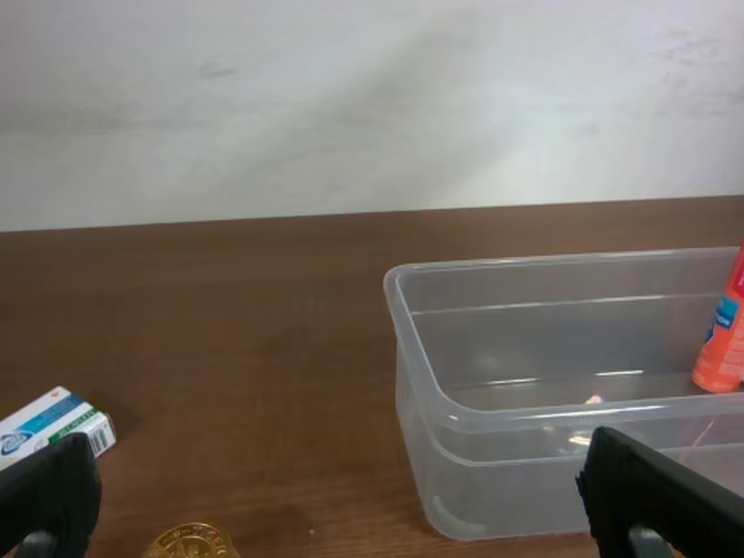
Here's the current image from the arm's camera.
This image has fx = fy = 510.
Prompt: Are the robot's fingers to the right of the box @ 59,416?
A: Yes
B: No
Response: A: Yes

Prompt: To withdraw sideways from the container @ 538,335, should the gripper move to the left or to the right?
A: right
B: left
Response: B: left

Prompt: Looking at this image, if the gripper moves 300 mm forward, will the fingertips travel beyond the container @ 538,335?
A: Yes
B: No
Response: A: Yes

